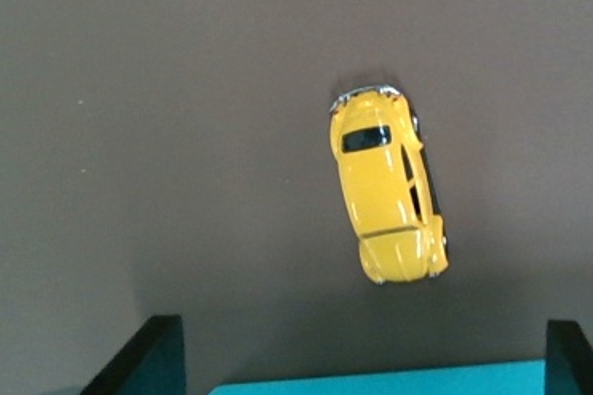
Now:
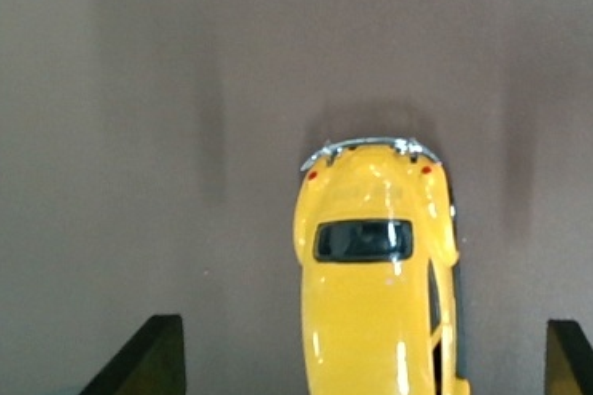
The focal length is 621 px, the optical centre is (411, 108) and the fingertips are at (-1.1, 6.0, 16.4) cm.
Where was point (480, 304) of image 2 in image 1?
[440, 172]
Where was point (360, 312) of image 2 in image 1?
[369, 175]
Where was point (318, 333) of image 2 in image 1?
[350, 190]
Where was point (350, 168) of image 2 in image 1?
[355, 105]
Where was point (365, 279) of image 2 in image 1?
[369, 158]
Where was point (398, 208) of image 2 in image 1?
[382, 120]
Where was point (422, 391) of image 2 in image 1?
[409, 213]
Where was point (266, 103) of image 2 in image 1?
[305, 78]
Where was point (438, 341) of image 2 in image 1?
[413, 185]
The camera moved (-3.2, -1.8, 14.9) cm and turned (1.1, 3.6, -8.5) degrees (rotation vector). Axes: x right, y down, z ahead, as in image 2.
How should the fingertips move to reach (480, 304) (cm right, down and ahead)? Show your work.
Match in image 1: (440, 172)
Lens distortion: small
With the camera's turn undone = (440, 172) rotated by (-1.1, -3.6, 8.5) degrees = (390, 185)
Parallax in y = 185 - 304 = -119 px
Pixels from centre = 185 - 108 = 77 px
Depth = (focal length · move down - pixels from centre · move ahead) / parallax = (621 · (-1.8) - 77 · 14.9) / (-119) = (-1117.8 - 1147.3) / (-119) = -2265.1 / (-119) = 19.0 cm
Right of the camera = (x - centre x) · depth / focal length = (480 - 411) · 19.0 / 621 = 2.1 cm
Down from the camera = (y - centre y) · depth / focal length = (304 - 108) · 19.0 / 621 = 6.0 cm
From the fingertips = (right, down, depth) - fingertips = (2.1, 6.0, 19.0) - (-1.1, 6.0, 16.4) = (3.2, 0.0, 2.6) cm
If I closed now, would that point be between the fingertips? no
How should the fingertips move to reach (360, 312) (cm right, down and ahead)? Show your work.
Match in image 1: (369, 175)
Lens distortion: small
With the camera's turn undone = (369, 175) rotated by (-1.1, -3.6, 8.5) degrees = (319, 178)
Parallax in y = 178 - 312 = -134 px
Pixels from centre = 178 - 108 = 70 px
Depth = (focal length · move down - pixels from centre · move ahead) / parallax = (621 · (-1.8) - 70 · 14.9) / (-134) = (-1117.8 - 1043) / (-134) = -2160.8 / (-134) = 16.1 cm
Right of the camera = (x - centre x) · depth / focal length = (360 - 411) · 16.1 / 621 = -1.3 cm
Down from the camera = (y - centre y) · depth / focal length = (312 - 108) · 16.1 / 621 = 5.3 cm
From the fingertips = (right, down, depth) - fingertips = (-1.3, 5.3, 16.1) - (-1.1, 6.0, 16.4) = (-0.2, -0.7, -0.3) cm
If I closed now, would that point be between the fingertips? yes
